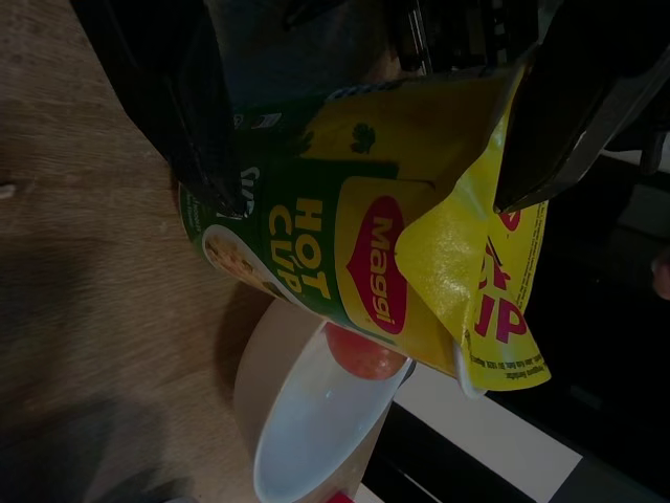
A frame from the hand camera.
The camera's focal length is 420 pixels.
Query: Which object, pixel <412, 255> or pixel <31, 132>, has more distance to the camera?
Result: Pixel <31, 132>
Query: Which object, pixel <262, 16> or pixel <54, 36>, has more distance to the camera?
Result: Pixel <262, 16>
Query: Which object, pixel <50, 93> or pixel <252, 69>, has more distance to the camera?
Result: Pixel <252, 69>
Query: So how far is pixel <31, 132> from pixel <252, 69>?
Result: Approximately 0.081 m
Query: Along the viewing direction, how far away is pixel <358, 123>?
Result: Approximately 0.098 m
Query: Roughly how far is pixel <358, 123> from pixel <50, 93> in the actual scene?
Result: Approximately 0.088 m
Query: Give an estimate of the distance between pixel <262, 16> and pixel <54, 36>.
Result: Approximately 0.073 m
